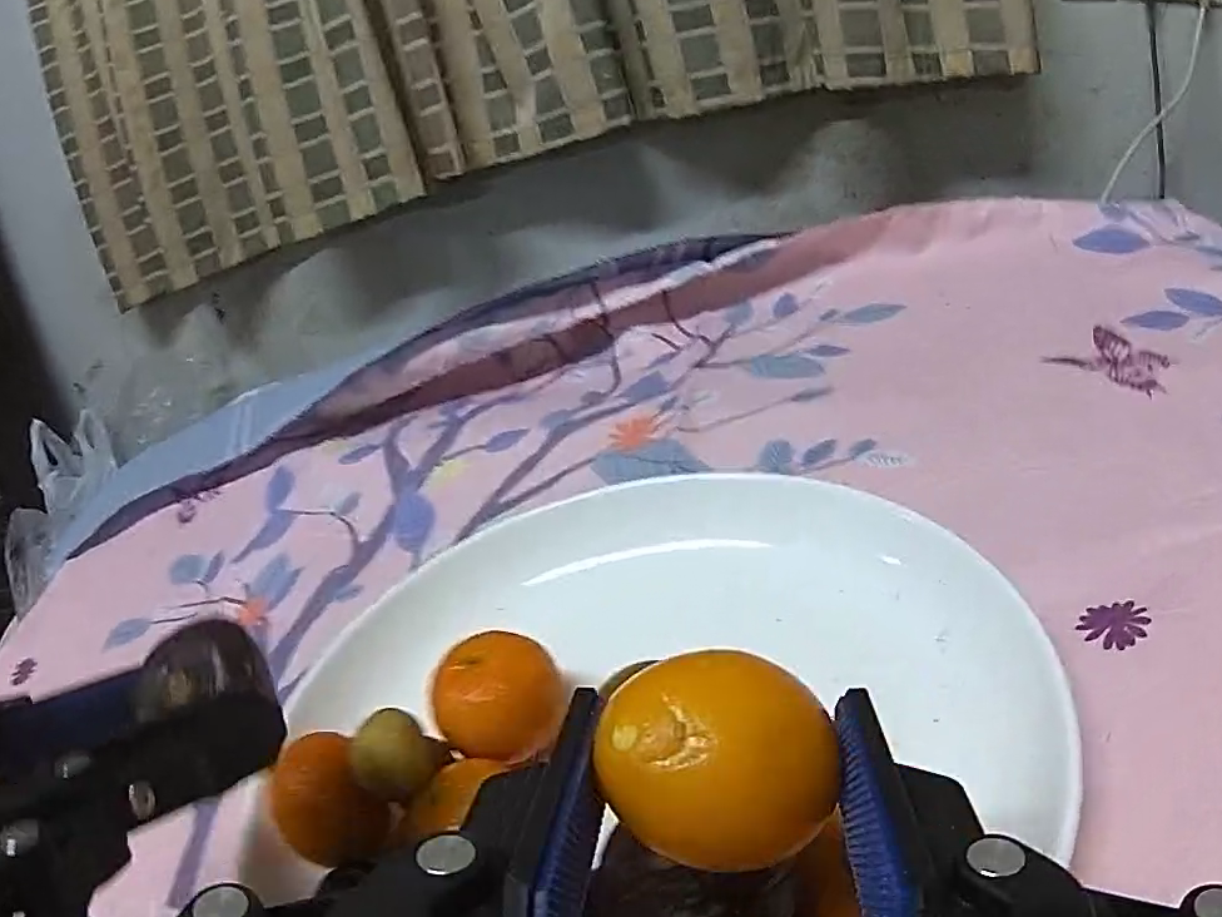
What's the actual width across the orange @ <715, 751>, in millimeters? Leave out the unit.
34
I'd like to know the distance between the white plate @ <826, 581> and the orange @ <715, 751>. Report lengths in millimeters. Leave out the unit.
181
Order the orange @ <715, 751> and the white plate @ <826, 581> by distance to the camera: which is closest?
orange
